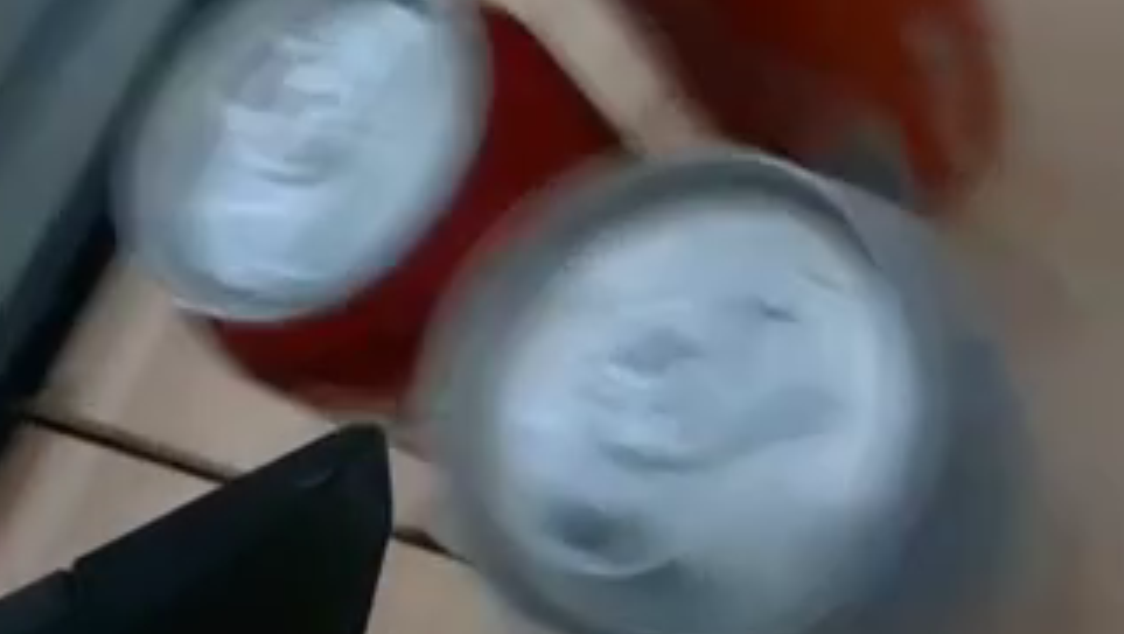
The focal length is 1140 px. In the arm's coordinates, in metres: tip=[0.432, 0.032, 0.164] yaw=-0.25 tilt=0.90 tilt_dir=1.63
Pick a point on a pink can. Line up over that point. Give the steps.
Pink can: pixel (712, 439)
Going straight down, the gripper lands at: (788, 489)
Gap right in the picture ~ -0.002 m
Gap up in the picture ~ 0.000 m
Picture right, in the arm's axes = (cos(yaw), sin(yaw)) = (cos(-0.25), sin(-0.25)) = (0.969, -0.247)
Picture up, in the arm's axes = (-sin(yaw), cos(yaw)) = (0.247, 0.969)
Move = gap right * picture right + gap up * picture up = -0.002 * (0.969, -0.247) + 0.000 * (0.247, 0.969) = (-0.002, 0.000) m
Target = tip + move = (0.432, 0.032) + (-0.002, 0.000) = (0.430, 0.032) m
Length of the move = sqrt((-0.002)**2 + 0.000**2) = 0.002 m
Lined up before the move (within 0.02 m)? 0.002 < 0.02, so yes
